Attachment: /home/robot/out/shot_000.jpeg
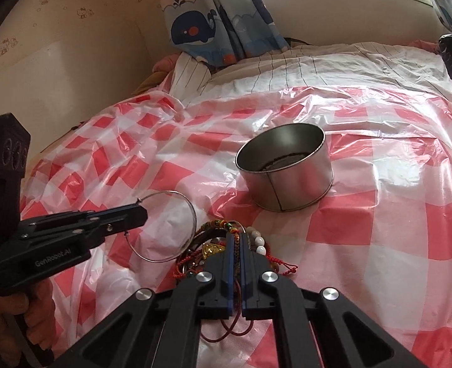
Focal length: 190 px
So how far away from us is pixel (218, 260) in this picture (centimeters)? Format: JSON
{"result_cm": 9.4}
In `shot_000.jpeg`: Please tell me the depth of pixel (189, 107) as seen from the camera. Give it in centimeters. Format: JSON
{"result_cm": 51.2}
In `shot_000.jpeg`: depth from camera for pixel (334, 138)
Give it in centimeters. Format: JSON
{"result_cm": 22.2}
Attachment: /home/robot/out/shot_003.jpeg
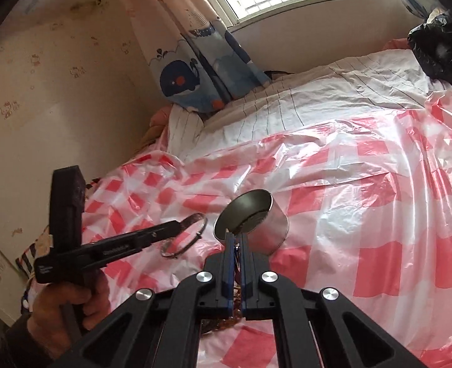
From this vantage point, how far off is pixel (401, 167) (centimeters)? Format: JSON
{"result_cm": 18.6}
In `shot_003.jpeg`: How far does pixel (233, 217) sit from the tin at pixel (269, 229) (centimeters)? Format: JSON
{"result_cm": 8.9}
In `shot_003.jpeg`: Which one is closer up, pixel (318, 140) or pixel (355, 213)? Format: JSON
{"result": "pixel (355, 213)"}
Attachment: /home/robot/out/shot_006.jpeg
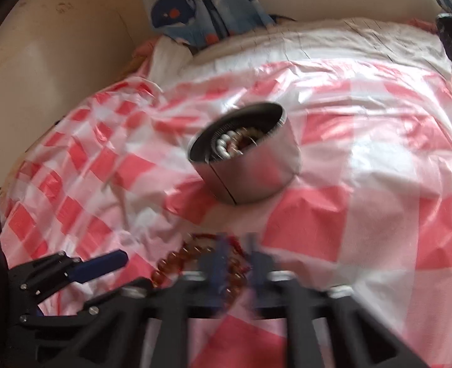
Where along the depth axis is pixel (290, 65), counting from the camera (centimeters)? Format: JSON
{"result_cm": 30.0}
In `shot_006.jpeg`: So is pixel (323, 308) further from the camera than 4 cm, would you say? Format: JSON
{"result": true}
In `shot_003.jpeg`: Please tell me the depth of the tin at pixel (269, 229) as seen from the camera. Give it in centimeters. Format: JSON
{"result_cm": 23.2}
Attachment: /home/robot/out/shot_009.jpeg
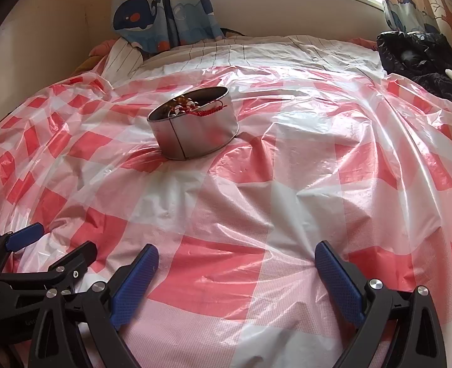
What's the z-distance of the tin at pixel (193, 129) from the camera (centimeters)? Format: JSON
{"result_cm": 17.7}
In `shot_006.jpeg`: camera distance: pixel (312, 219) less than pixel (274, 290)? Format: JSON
{"result": false}
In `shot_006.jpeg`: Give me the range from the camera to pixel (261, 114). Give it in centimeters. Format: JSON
{"result_cm": 18.9}
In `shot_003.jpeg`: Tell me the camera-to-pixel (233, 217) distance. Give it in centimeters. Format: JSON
{"result_cm": 31.0}
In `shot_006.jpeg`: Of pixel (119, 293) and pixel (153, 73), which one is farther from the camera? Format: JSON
{"result": "pixel (153, 73)"}
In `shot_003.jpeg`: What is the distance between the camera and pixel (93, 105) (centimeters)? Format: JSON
{"result_cm": 89.4}
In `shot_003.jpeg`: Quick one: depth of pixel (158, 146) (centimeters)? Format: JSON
{"result_cm": 75.3}
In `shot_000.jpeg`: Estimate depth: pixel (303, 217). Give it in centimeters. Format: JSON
{"result_cm": 16.5}
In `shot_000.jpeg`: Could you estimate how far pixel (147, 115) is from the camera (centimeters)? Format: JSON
{"result_cm": 54.4}
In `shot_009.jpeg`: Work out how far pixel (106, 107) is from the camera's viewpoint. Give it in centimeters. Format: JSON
{"result_cm": 27.4}
